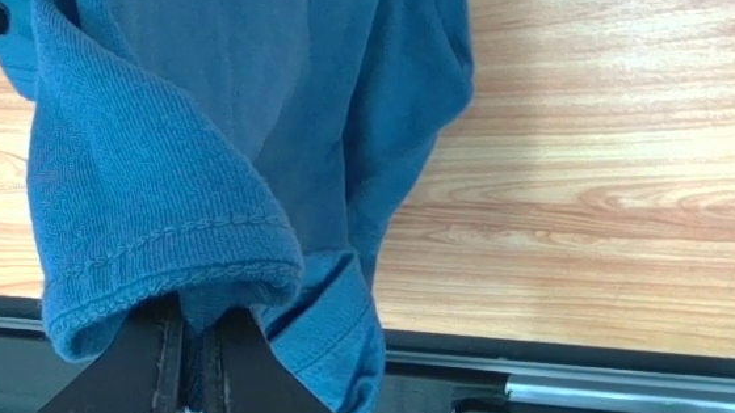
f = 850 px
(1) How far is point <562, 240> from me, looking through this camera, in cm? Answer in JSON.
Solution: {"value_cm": 40}
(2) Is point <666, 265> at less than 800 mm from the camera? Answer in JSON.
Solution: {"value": true}
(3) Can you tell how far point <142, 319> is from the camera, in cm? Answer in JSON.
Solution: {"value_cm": 12}
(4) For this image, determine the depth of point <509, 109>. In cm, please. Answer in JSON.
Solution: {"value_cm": 38}
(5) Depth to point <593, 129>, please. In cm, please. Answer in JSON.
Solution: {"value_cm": 38}
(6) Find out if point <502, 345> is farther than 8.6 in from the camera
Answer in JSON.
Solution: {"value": true}
